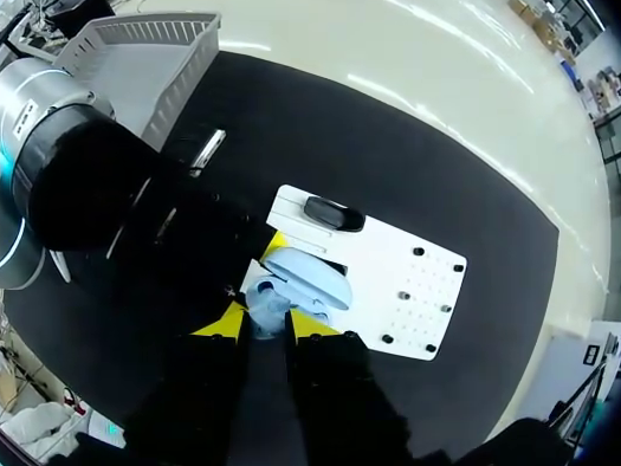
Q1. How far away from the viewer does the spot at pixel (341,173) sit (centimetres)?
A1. The camera is 31.6 cm from the spot at pixel (341,173).

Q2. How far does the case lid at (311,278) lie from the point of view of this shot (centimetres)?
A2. 11.4 cm or so.

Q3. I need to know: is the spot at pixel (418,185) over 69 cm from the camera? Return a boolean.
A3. False

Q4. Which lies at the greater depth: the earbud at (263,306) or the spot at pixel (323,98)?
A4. Looks like the spot at pixel (323,98).

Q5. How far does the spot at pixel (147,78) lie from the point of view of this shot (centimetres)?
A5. Depth: 29.2 cm.

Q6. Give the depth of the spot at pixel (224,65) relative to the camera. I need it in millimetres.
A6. Looks like 310 mm.

